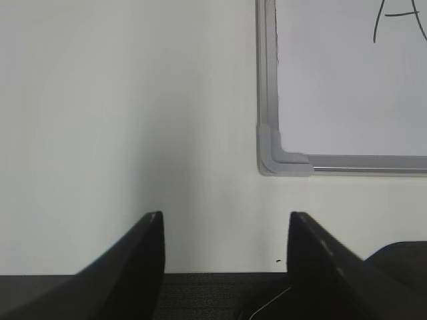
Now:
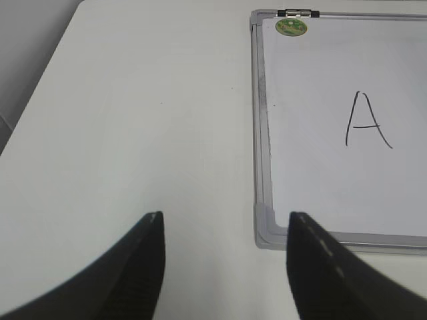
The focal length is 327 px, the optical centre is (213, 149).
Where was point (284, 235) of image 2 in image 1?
[291, 161]
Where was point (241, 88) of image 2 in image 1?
out of view
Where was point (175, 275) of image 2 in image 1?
[171, 209]
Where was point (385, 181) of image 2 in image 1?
[416, 88]
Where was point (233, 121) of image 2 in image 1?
[230, 13]
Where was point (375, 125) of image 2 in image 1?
[413, 11]
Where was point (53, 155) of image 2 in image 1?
[14, 71]
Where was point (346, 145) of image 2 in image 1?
[374, 41]
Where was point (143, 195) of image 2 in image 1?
[127, 120]
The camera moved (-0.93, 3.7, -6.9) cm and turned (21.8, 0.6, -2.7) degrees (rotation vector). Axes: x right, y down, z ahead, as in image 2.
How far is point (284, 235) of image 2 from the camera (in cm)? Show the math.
Match in image 1: (291, 161)
Lens distortion: small
Corrected for the turn = (291, 161) rotated by (-21.8, -0.6, 2.7) degrees = (291, 298)
Parallax in y = 298 − 235 = 63 px
Pixels from centre = 298 − 149 = 149 px
Depth = (focal length × move down − pixels from centre × move ahead) ÷ parallax = (327 × 3.7 − 149 × (-6.9)) ÷ 63 = (1209.9 − (-1028.1)) ÷ 63 = 2238 ÷ 63 = 35.5 cm
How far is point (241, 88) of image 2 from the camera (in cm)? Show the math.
Match in image 1: out of view, so can't triangulate
Depth by eye ≈ 50.2 cm
